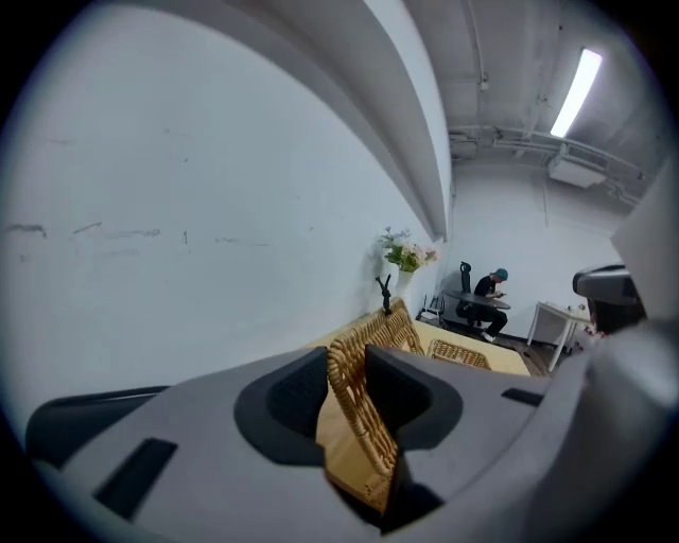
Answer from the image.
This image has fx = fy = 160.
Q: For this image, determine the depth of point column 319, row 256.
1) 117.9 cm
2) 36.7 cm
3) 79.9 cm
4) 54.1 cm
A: 2
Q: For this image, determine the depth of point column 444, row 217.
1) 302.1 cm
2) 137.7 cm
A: 2
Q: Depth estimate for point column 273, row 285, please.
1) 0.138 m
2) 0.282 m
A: 2
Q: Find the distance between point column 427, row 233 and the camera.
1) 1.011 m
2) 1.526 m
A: 2
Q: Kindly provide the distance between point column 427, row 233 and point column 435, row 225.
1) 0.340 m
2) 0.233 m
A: 1
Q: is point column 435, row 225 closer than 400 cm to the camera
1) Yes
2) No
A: 1
